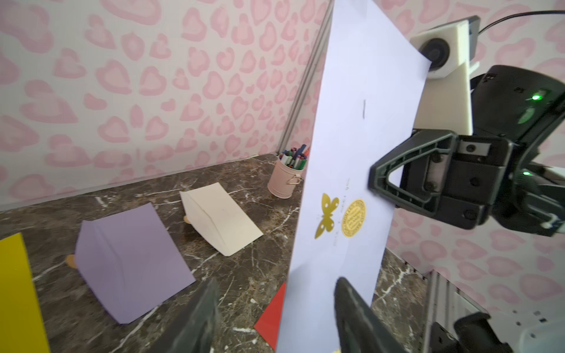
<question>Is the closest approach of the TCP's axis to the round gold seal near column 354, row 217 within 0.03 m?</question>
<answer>nope</answer>
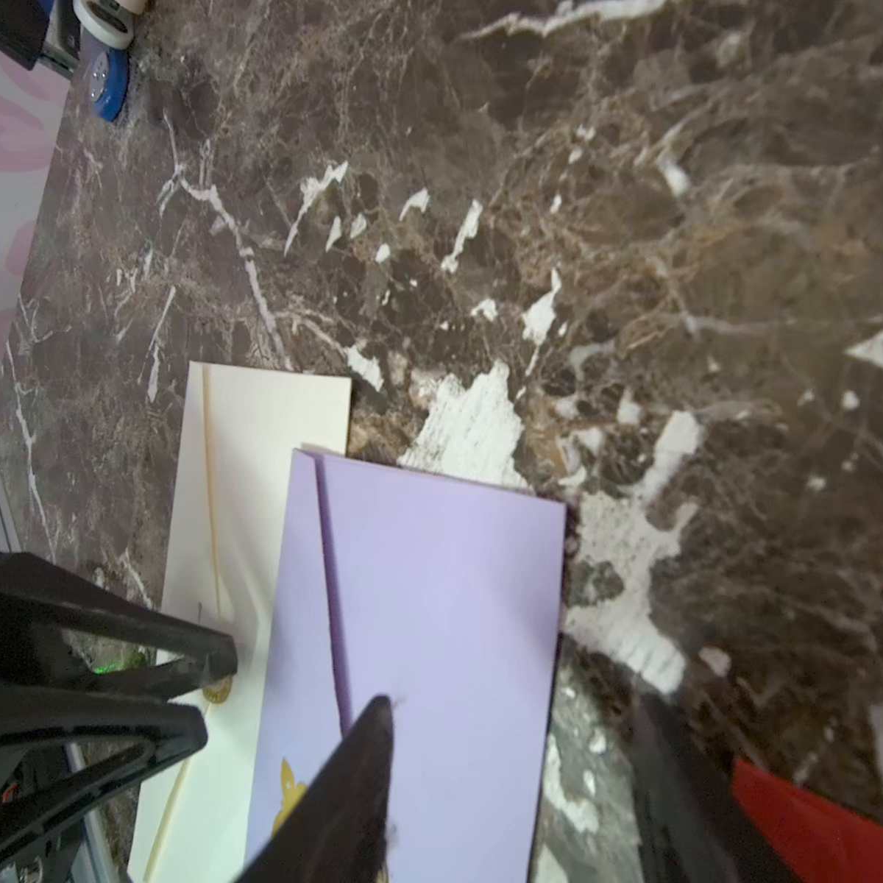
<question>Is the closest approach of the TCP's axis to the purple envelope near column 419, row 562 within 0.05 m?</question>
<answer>yep</answer>
